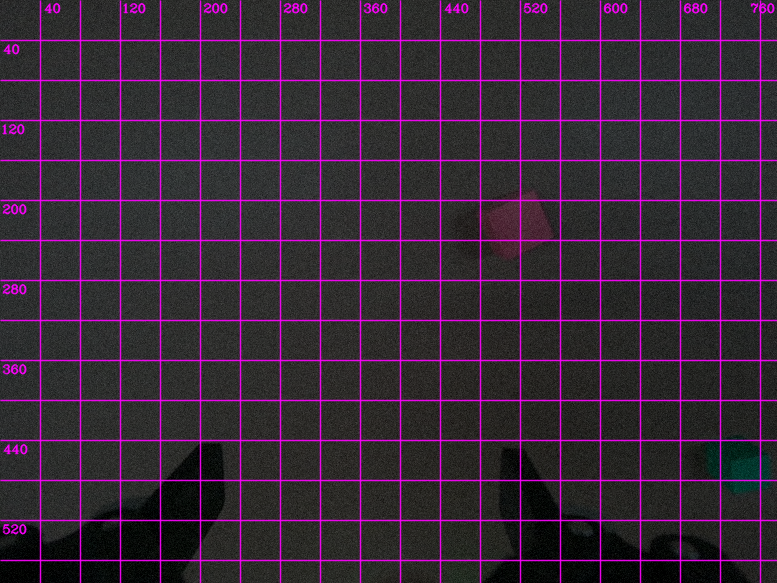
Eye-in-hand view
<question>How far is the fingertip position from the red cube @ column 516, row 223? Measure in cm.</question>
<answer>41.8 cm.</answer>
